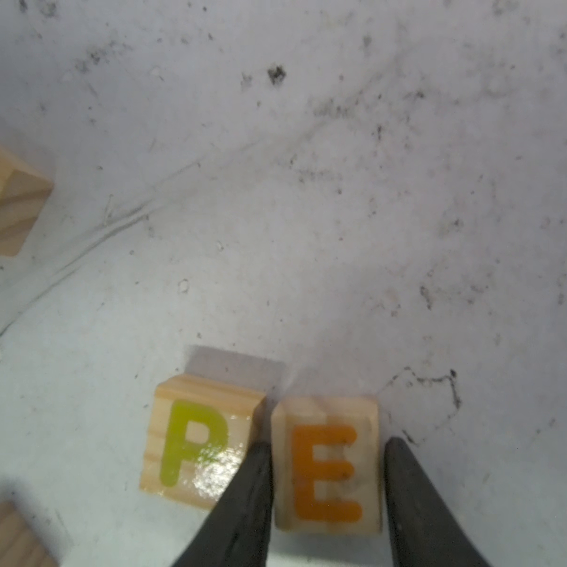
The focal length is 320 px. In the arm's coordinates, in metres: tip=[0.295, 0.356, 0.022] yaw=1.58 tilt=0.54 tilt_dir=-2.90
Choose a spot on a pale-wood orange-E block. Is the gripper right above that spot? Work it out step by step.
Pale-wood orange-E block: at (327, 472)
Where the gripper would land: (327, 459)
Offset right in the image ≈ 0.001 m
Offset up in the image ≈ 0.002 m
Image right, in the arm's axes = (cos(yaw), sin(yaw)) = (cos(1.58), sin(1.58)) = (-0.009, 1.000)
Image up, in the arm's axes = (-sin(yaw), cos(yaw)) = (-1.000, -0.009)
Move = offset right × image right + offset up × image up = 0.001 × (-0.009, 1.000) + 0.002 × (-1.000, -0.009) = (-0.002, 0.001) m
Target = tip + move = (0.295, 0.356) + (-0.002, 0.001) = (0.293, 0.357) m
Length of the move = √((-0.002)² + 0.001²) = 0.002 m
Lined up (within 0.02 m)? 0.002 < 0.02, so yes
